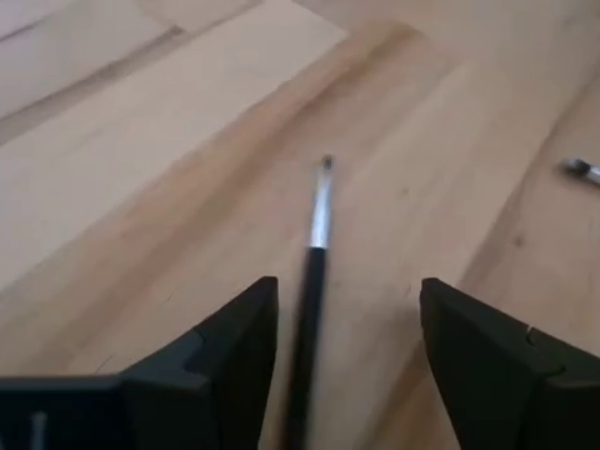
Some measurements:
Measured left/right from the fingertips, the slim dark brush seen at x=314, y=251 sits 1 cm left.
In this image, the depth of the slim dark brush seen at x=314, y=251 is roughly 12 cm.
